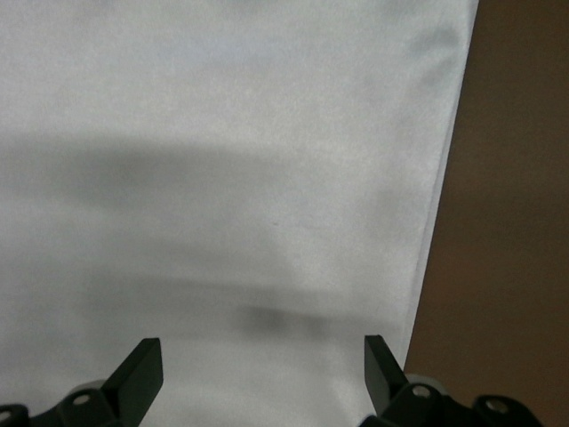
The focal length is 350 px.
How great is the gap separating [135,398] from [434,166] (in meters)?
0.173

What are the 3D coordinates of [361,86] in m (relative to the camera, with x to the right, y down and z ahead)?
(0.039, -0.066, 0.178)

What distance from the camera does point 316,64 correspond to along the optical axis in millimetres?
176

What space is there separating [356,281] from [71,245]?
0.159 metres

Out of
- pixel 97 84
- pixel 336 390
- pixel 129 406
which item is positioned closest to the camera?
pixel 129 406

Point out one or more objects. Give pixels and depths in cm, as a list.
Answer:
- cloth (222, 178): 18.5 cm
- bare table (507, 222): 19.7 cm

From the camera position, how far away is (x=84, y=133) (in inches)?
7.11

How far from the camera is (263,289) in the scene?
0.633ft

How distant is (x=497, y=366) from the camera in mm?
211

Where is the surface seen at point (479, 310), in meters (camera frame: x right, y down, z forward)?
(0.116, 0.057, 0.205)

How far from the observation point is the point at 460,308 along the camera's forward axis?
20.4 centimetres

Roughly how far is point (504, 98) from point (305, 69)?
11.0 centimetres

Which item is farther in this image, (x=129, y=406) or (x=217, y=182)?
(x=217, y=182)

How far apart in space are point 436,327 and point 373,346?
91mm

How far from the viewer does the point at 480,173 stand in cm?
19.2

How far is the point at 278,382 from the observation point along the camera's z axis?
0.651 feet

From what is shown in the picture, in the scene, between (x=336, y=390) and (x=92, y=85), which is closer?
(x=92, y=85)

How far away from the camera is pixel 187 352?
7.75 inches
